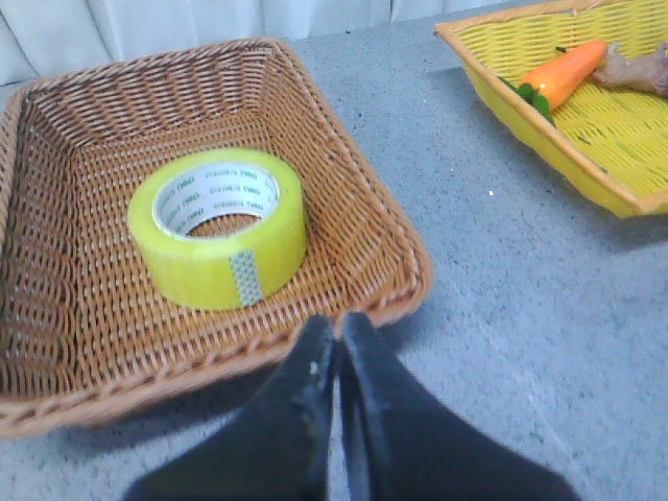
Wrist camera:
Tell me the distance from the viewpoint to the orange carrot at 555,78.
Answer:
46.6 centimeters.
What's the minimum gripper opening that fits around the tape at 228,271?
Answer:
10.2 centimeters.
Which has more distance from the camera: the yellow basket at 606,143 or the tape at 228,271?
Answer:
The yellow basket.
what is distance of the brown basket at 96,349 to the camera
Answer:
31.1 centimeters.
